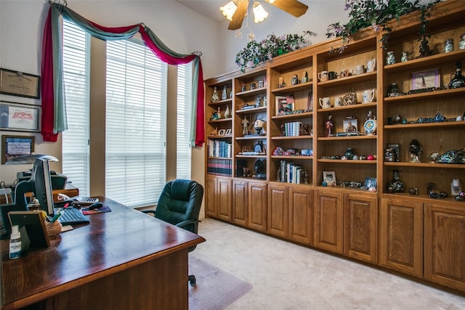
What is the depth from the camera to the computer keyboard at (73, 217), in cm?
176.2
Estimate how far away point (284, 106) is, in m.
3.539
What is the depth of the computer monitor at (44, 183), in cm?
154.9
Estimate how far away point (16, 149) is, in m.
2.590
